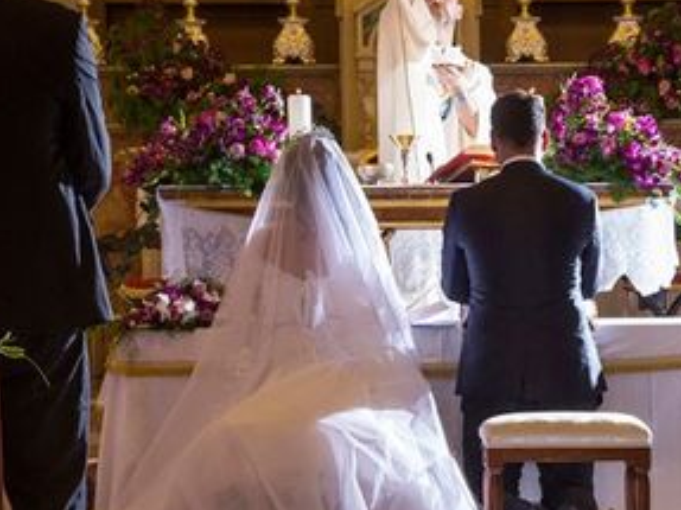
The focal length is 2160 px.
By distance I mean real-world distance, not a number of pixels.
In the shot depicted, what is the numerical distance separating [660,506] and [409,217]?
175 cm

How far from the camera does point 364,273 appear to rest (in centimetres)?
685

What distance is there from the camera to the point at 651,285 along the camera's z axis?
8862 mm

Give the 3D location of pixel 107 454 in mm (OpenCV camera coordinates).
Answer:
(-820, 703, 7627)

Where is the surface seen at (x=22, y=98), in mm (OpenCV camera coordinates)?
(-729, -359, 4954)

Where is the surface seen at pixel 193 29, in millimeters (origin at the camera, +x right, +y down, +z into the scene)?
(-778, -1192, 11406)

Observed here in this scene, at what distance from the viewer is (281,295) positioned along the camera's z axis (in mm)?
6765

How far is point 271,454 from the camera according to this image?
622 cm

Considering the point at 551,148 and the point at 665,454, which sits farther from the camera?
the point at 551,148

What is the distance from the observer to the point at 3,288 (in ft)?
16.2

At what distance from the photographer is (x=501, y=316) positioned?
729cm

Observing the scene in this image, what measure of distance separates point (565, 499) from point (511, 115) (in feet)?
4.38

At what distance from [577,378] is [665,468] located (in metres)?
0.70

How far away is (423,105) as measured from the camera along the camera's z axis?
32.0 feet

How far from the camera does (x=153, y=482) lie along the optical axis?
6.55 m

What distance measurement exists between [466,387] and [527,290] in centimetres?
42

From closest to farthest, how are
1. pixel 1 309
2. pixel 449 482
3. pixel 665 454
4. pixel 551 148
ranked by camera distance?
pixel 1 309
pixel 449 482
pixel 665 454
pixel 551 148

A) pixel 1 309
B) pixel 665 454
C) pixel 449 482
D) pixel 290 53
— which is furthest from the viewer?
pixel 290 53

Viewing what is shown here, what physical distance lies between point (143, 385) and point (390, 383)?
4.30 feet

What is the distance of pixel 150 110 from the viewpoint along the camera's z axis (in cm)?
1077

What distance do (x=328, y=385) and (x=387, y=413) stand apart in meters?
0.20

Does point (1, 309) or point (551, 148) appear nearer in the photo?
point (1, 309)

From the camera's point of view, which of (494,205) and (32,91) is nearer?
(32,91)
